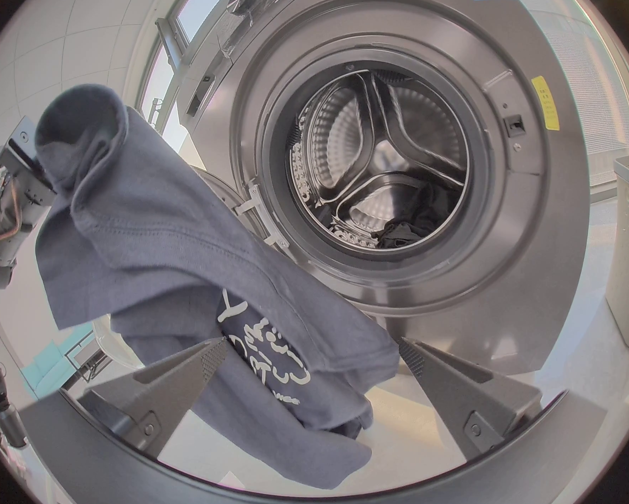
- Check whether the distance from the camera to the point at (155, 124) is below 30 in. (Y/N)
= N.
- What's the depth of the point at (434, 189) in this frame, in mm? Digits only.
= 328
